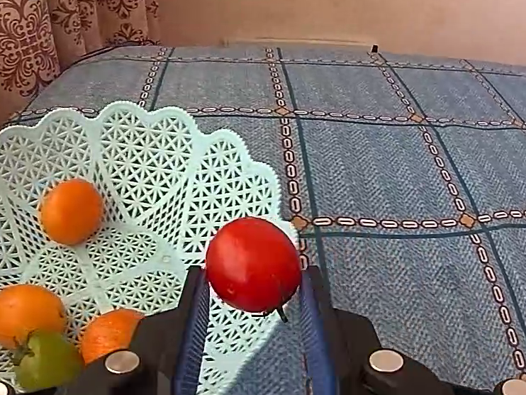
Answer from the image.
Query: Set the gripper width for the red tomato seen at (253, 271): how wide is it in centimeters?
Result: Approx. 2.7 centimeters.
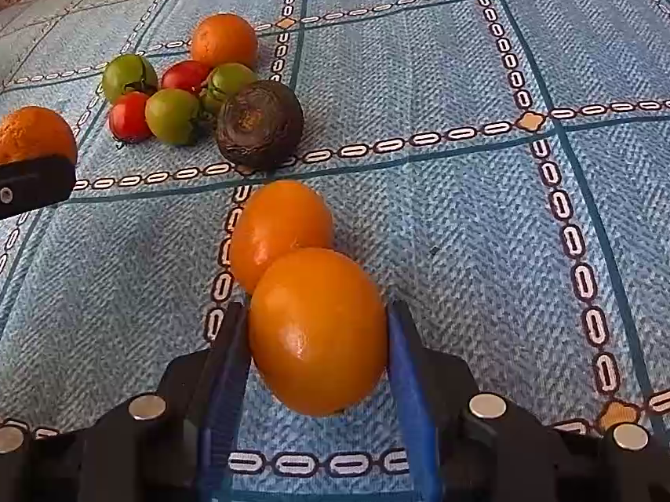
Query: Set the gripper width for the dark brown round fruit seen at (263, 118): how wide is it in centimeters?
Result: Approx. 3.8 centimeters.
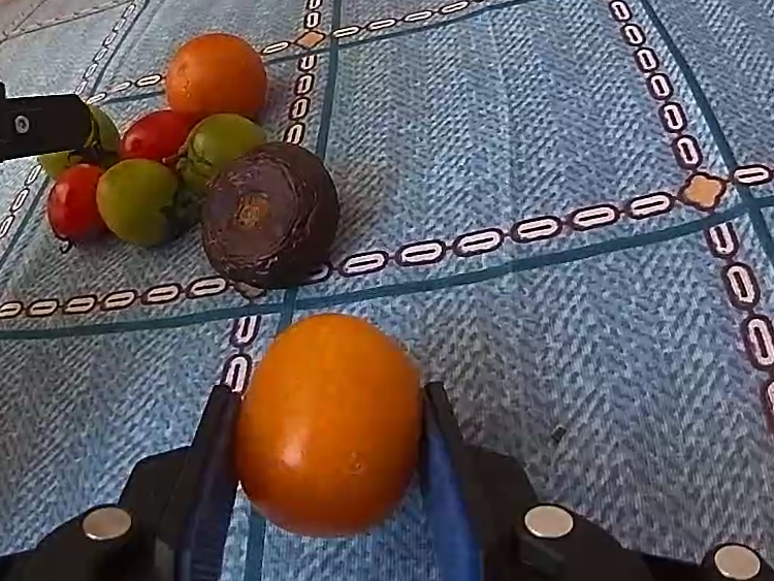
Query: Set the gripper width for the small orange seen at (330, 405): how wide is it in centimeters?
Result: Approx. 3.1 centimeters.
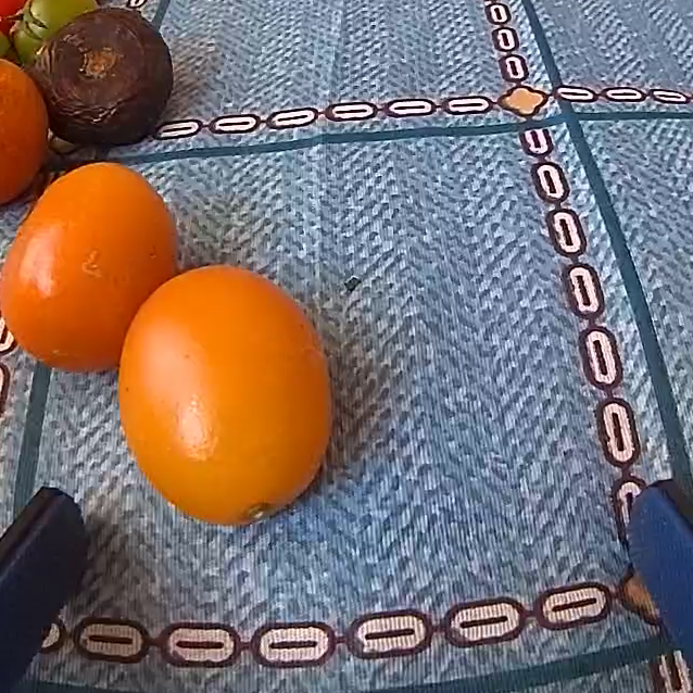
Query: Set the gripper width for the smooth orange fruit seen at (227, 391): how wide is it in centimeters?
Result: Approx. 3.4 centimeters.
